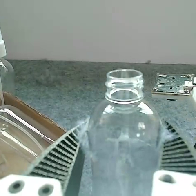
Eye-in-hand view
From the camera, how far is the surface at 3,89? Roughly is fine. 250 mm.
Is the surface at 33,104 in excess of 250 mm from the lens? yes
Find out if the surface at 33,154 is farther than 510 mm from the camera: no
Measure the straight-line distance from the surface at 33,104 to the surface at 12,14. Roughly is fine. I get 201 mm.
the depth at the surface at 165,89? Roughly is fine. The camera is 199 mm from the surface at 165,89.
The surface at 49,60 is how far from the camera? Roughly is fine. Approximately 446 mm.
